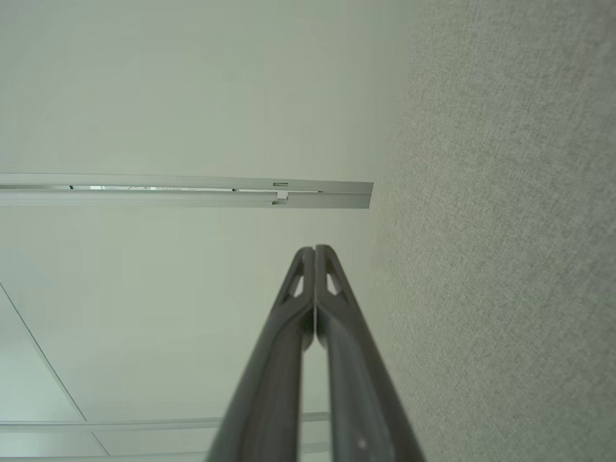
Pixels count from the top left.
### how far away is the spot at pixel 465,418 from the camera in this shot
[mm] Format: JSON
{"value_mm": 206}

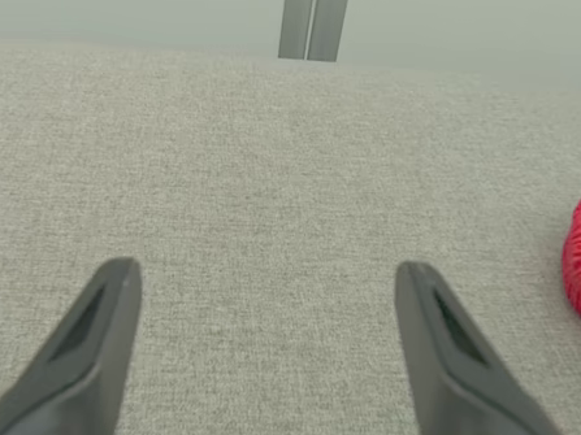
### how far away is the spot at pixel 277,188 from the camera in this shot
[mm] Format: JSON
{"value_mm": 304}

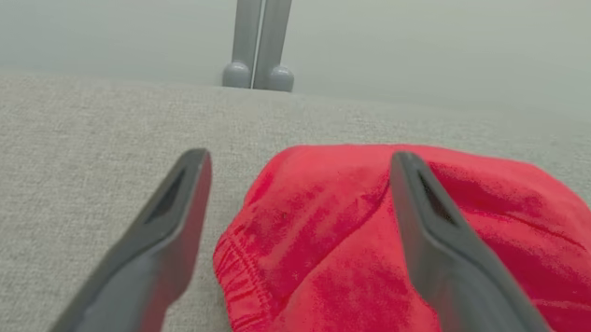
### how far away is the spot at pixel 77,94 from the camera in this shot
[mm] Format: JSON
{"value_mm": 329}

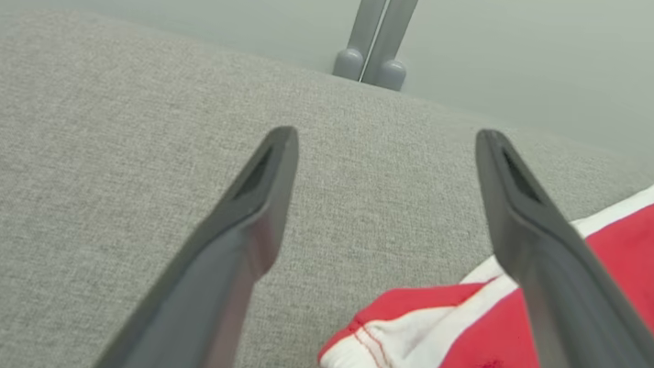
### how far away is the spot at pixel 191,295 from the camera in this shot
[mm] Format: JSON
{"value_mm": 71}

